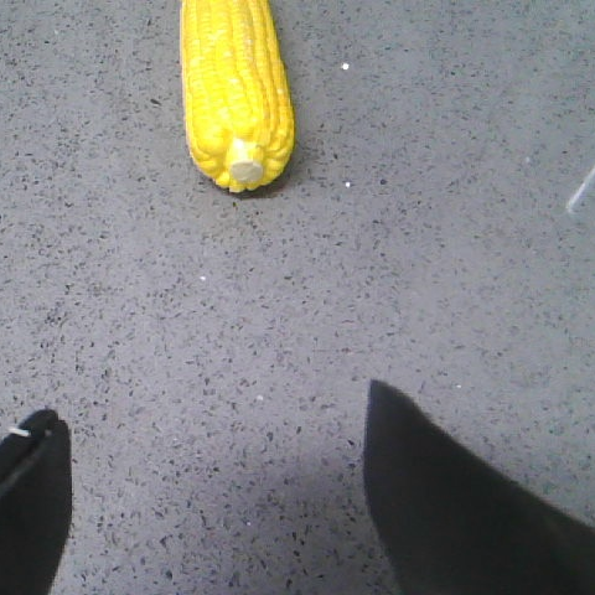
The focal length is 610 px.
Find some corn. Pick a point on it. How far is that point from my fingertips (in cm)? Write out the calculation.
Where the fingertips would meet: pixel (224, 450), depth ~ 11.7 cm
Corn: pixel (236, 96), depth ~ 26.6 cm
Ahead = object depth - fingertip depth = 26.6 - 11.7 = 14.9 cm
Right of the fingertips ~ 0.9 cm
Down from the fingertips ~ -11.3 cm
Distance = sqrt(ahead**2 + right**2 + down**2) = sqrt(14.9**2 + 0.9**2 + (-11.3)**2) = 18.7 cm
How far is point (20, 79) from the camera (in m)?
0.336
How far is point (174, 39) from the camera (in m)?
0.352
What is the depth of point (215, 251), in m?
0.281
